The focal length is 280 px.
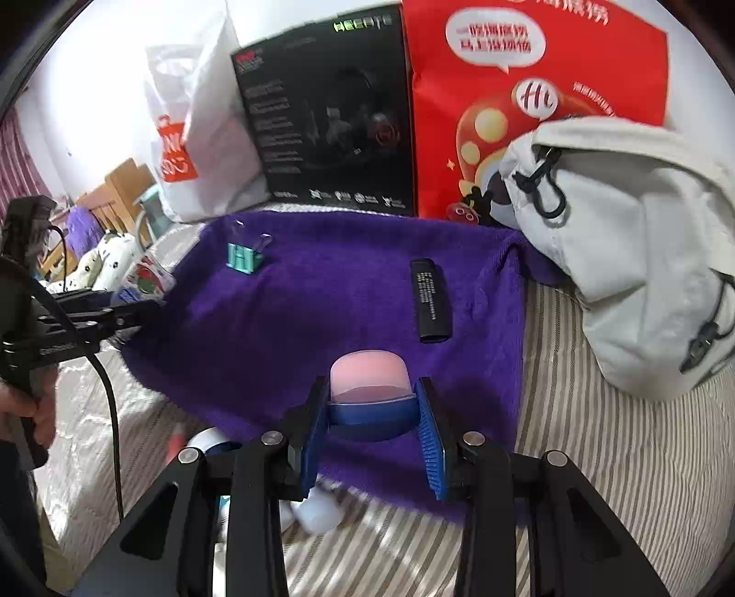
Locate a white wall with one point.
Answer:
(106,82)

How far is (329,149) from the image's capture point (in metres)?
0.272

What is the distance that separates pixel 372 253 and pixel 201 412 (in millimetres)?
196

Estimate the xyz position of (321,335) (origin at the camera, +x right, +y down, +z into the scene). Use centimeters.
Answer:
(-4.0, 1.8, 21.3)

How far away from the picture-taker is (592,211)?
11.9 centimetres

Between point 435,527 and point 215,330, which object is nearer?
point 435,527

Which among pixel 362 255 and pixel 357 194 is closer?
pixel 362 255

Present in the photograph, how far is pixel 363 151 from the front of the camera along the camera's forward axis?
26.1 cm

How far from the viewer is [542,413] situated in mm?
157

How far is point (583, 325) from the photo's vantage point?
0.174 m

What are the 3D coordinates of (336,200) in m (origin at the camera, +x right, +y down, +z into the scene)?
(-0.046, -0.138, 0.327)

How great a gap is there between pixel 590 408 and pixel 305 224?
30.2 cm

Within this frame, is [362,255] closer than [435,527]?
No

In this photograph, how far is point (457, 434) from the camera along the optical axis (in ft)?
0.250

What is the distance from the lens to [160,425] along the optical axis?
17.9cm

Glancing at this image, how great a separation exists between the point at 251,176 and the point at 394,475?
389 mm

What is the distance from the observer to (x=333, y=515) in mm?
121

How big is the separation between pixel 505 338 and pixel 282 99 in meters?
0.320
